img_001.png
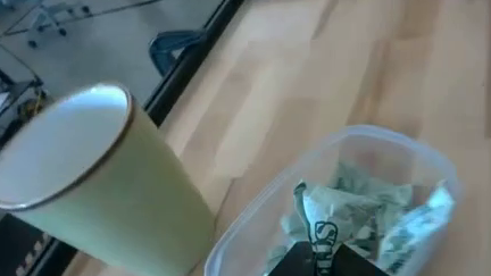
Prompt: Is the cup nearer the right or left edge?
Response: Left.

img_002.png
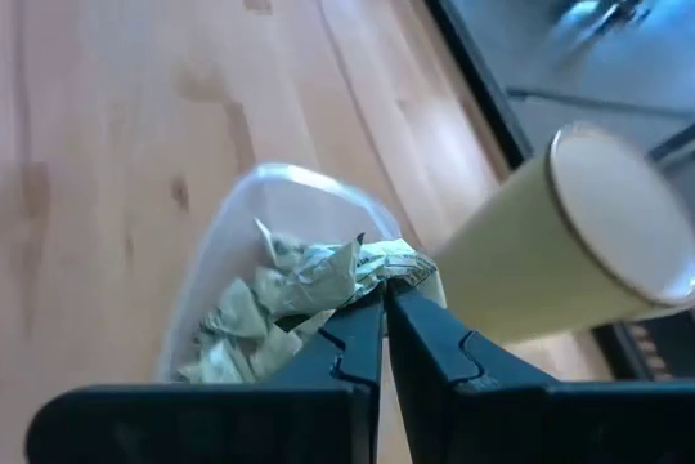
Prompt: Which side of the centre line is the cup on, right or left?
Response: Right.

